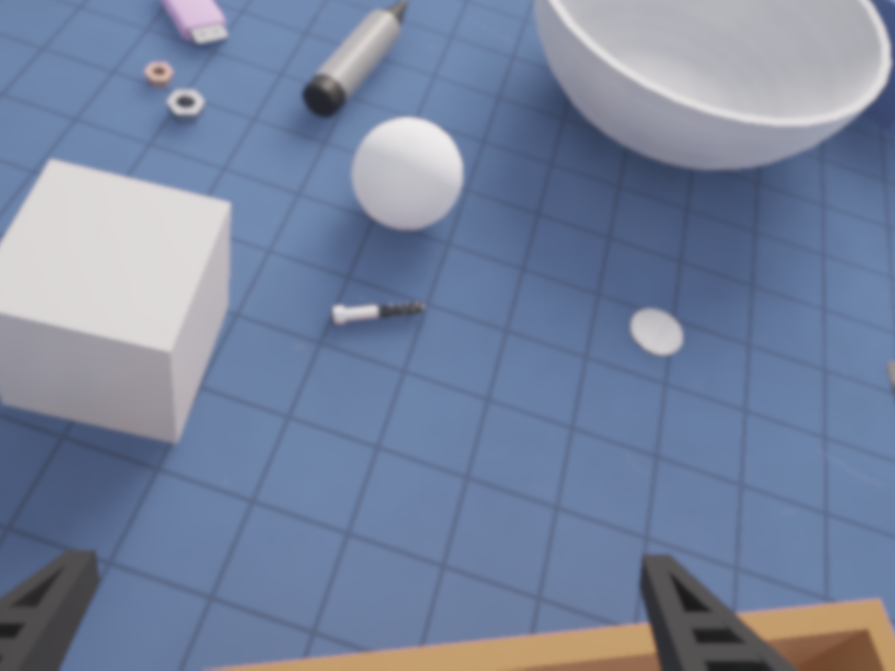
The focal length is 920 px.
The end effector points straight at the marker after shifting 30 mm left and 23 mm up.
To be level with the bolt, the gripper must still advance 208 mm.
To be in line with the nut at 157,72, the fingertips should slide 114 mm left.
